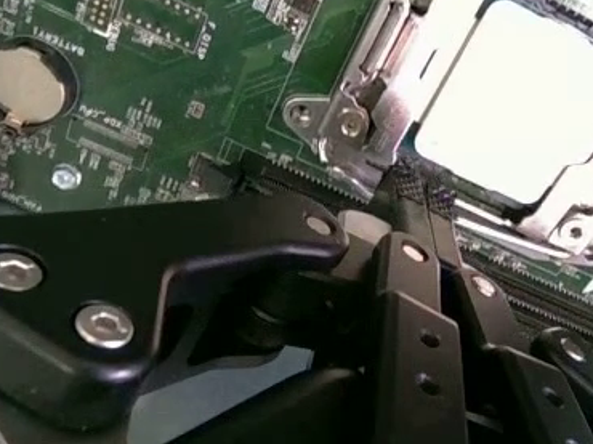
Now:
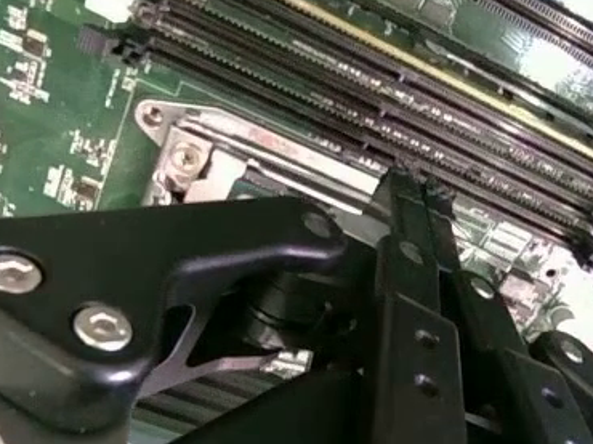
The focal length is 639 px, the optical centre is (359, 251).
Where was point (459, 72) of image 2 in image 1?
out of view
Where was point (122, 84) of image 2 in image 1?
out of view
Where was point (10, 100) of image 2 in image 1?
out of view
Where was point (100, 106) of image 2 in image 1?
out of view
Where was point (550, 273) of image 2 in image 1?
out of view
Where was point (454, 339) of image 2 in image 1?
on the gripper
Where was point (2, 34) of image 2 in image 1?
out of view
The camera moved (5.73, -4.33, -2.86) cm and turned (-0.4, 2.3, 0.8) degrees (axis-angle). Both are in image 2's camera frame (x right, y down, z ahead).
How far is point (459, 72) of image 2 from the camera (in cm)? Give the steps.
Same point in image 1: out of view, so can't triangulate
Depth ≈ 16.3 cm
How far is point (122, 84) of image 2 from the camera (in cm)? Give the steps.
Same point in image 1: out of view, so can't triangulate
Depth ≈ 16.4 cm
